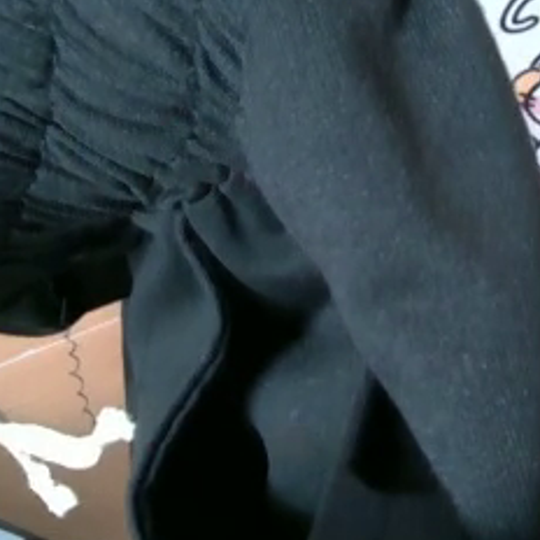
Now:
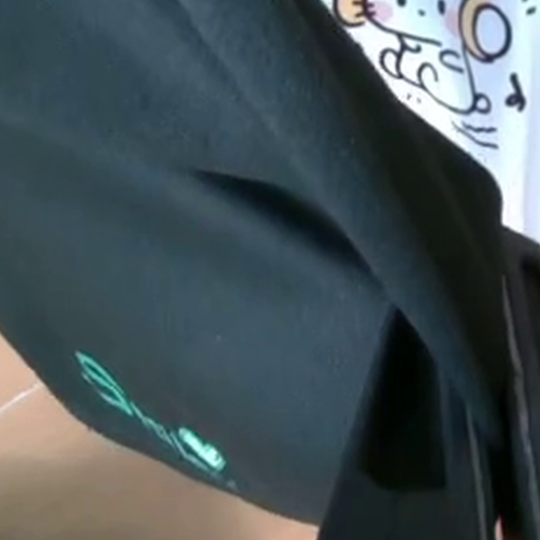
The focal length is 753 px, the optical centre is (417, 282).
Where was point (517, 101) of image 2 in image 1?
out of view
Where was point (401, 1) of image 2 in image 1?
out of view
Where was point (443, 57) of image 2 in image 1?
out of view
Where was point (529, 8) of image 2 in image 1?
out of view
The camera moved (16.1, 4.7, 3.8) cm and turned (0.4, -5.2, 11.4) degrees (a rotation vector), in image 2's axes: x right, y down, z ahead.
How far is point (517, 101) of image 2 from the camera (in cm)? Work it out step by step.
Same point in image 1: out of view, so can't triangulate
Estimated depth ≈ 58.9 cm
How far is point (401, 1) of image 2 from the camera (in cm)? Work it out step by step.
Same point in image 1: out of view, so can't triangulate
Estimated depth ≈ 59.5 cm
